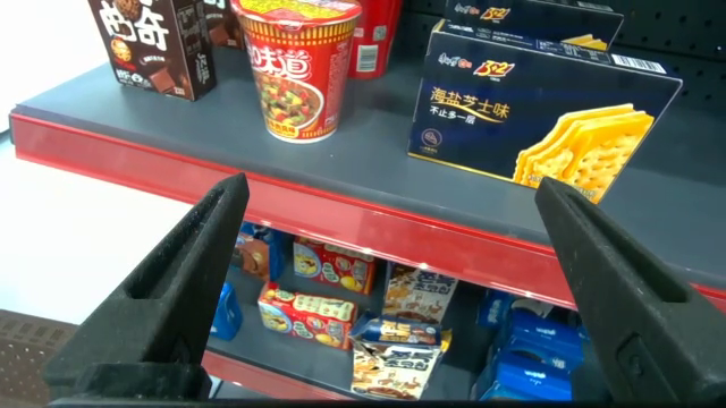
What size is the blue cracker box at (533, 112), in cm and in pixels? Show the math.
Physical size ≈ 15.7 cm
Endpoints: (420, 88), (644, 136)
Size in pixels = √((644 - 420)² + (136 - 88)²) = 229 px
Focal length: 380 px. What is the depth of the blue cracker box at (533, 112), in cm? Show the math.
Distance from the camera = focal length × physical size / size in pixels = 380 × 15.7 / 229 = 26.1 cm
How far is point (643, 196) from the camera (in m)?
0.318
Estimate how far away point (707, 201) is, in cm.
32.2
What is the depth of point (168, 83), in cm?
35.0
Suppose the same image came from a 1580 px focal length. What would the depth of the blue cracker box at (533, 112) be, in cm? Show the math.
Distance from the camera = focal length × physical size / size in pixels = 1580 × 15.7 / 229 = 108.3 cm
